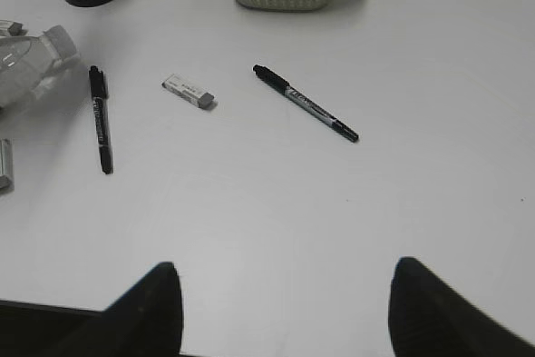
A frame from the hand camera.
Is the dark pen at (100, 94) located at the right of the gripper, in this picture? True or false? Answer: false
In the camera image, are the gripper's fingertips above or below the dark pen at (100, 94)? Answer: below
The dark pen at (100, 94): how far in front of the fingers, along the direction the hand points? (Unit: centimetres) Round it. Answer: 36cm
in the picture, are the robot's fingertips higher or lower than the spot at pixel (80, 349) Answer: higher
